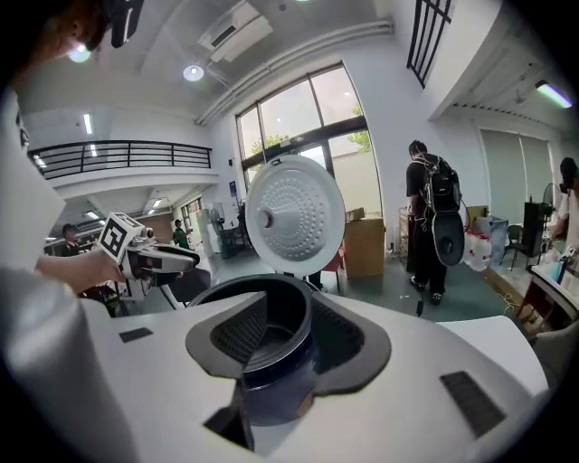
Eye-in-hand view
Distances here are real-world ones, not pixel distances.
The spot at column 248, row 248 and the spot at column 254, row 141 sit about 3.1 m from each other.
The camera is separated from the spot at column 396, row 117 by 1.7 m.
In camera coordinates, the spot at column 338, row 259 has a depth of 1.6 m.
